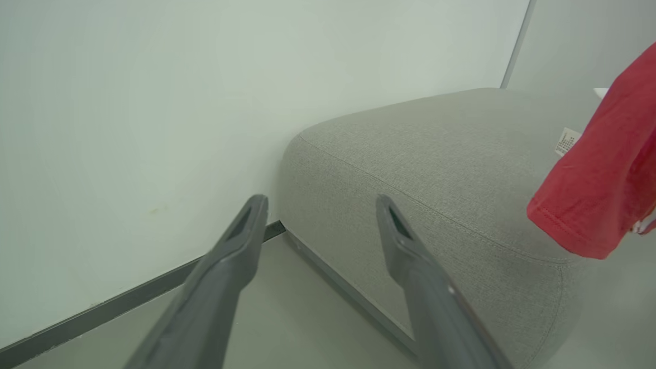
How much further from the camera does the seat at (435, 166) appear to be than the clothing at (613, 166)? The range offset of the seat at (435, 166) beyond the clothing at (613, 166) is 215 mm.
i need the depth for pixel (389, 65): The picture puts pixel (389, 65) at a depth of 785 mm.
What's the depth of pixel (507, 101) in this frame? In camera coordinates, pixel (507, 101) has a depth of 816 mm.
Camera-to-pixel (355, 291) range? Looking through the camera, pixel (355, 291) is about 512 mm away.
